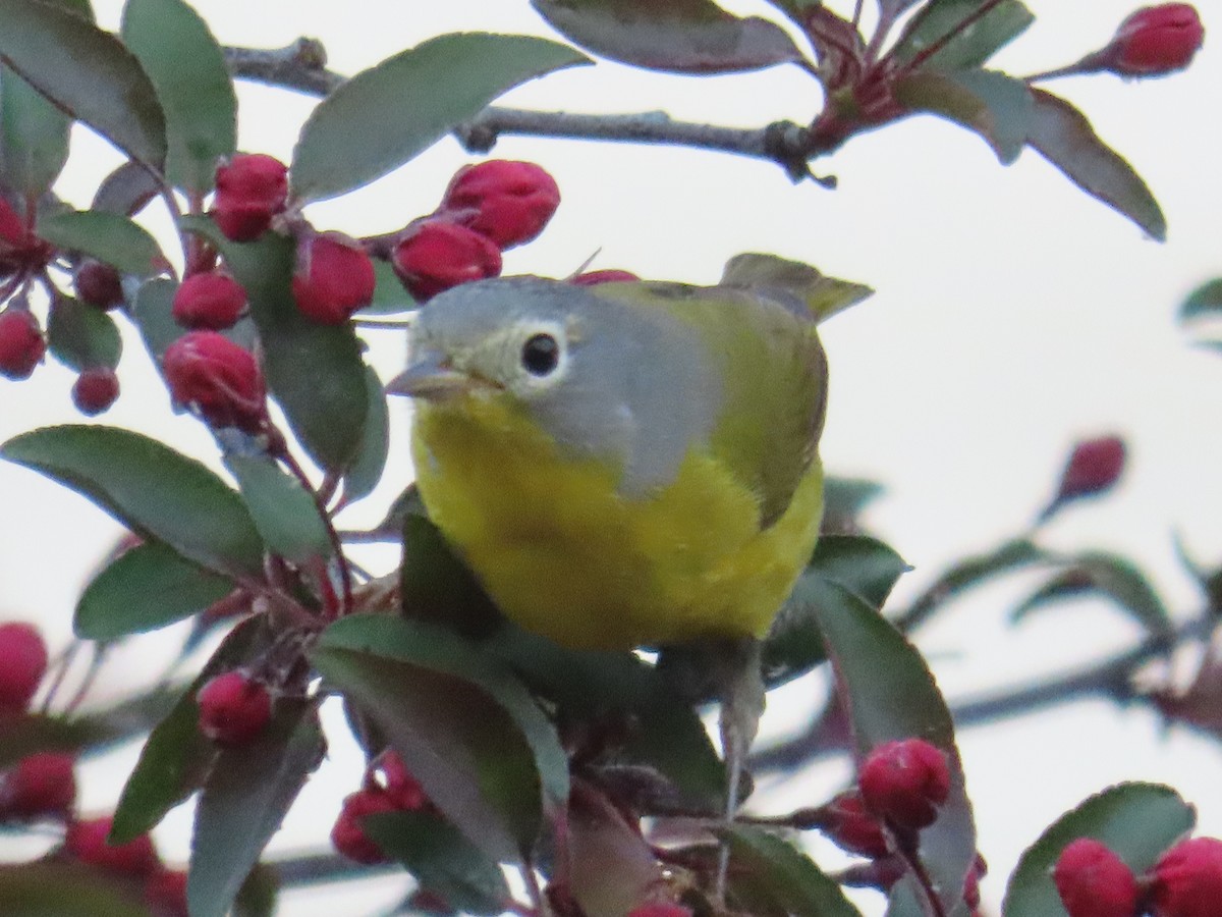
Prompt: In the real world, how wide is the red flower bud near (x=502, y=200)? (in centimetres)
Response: 1.0 cm

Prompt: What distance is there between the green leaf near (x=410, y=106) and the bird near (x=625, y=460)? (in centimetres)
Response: 6.0 cm

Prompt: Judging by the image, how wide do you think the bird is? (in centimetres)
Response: 5.2 cm

